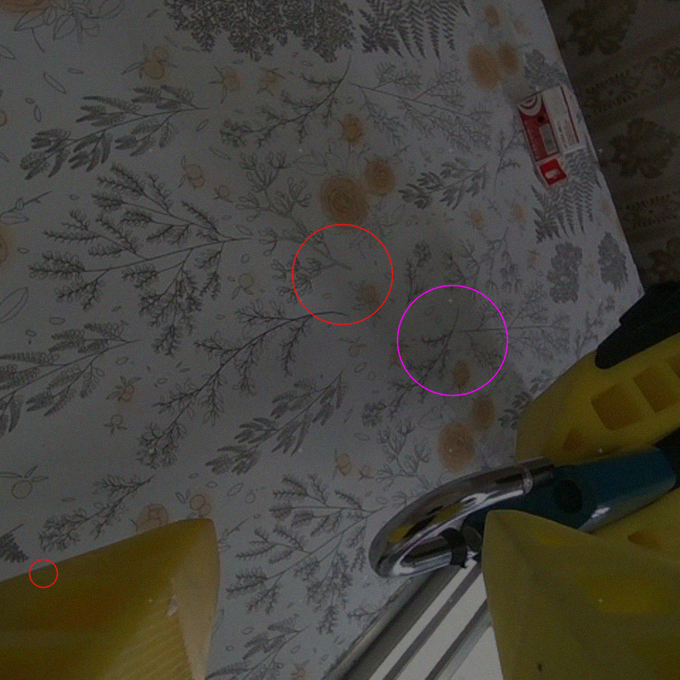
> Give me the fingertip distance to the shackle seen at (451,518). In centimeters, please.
~2.3 cm
